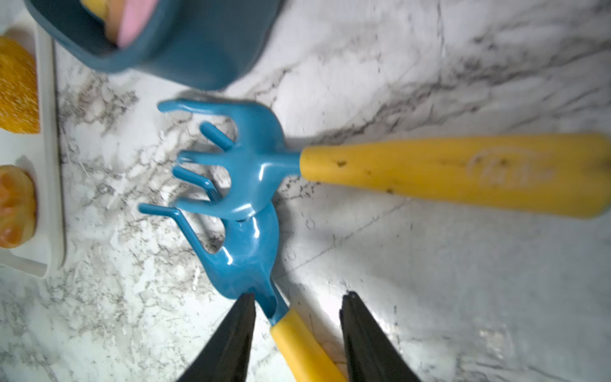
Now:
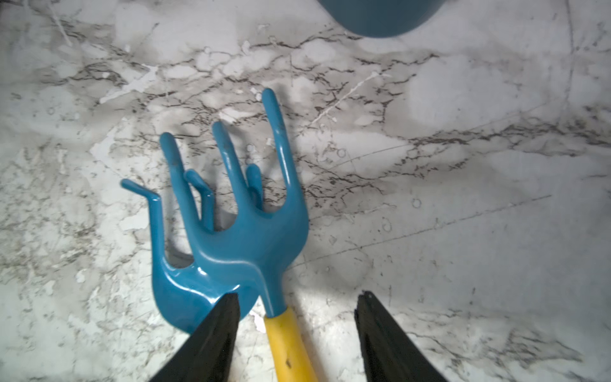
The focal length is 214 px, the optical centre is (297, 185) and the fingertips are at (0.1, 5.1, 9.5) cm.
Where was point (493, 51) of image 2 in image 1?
[339, 34]
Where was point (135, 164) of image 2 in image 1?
[130, 245]
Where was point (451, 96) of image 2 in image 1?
[312, 103]
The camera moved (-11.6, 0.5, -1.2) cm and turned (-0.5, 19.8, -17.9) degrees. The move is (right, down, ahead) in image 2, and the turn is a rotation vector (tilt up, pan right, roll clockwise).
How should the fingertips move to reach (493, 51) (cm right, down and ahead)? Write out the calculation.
In image 1: (339, 34)
Lens distortion: small
Corrected for the turn = (339, 34) rotated by (0.5, -19.8, 17.9) degrees = (309, 46)
Parallax in x = 309 − 493 = -184 px
Pixels from centre = 309 − 297 = 12 px
Depth = (focal length × move right − pixels from centre × move ahead) ÷ parallax = (214 × (-11.6) − 12 × (-1.2)) ÷ (-184) = (-2482.4 − (-14.4)) ÷ (-184) = -2468 ÷ (-184) = 13.4 cm
Right of the camera ≈ 12.3 cm
Down from the camera ≈ -7.8 cm
From the fingertips = (right, down, depth) − fingertips = (12.3, -7.8, 13.4) − (0.1, 5.1, 9.5) = (12.2, -12.9, 3.9) cm
If I closed now, would that point be between the fingertips? no
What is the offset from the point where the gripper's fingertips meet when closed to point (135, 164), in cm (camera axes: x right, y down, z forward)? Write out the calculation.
In image 1: (130, 245)
Lens distortion: small
Corrected for the turn = (130, 245) rotated by (0.5, -19.8, 17.9) degrees = (-60, 176)
Parallax in x = -60 − 135 = -195 px
Pixels from centre = -60 − 297 = -357 px
Depth = (focal length × move right − pixels from centre × move ahead) ÷ parallax = (214 × (-11.6) − (-357) × (-1.2)) ÷ (-195) = (-2482.4 − 428.4) ÷ (-195) = -2910.8 ÷ (-195) = 14.9 cm
Right of the camera ≈ -11.3 cm
Down from the camera ≈ -1.3 cm
From the fingertips = (right, down, depth) − fingertips = (-11.3, -1.3, 14.9) − (0.1, 5.1, 9.5) = (-11.4, -6.4, 5.4) cm
If I closed now, would that point be between the fingertips? no
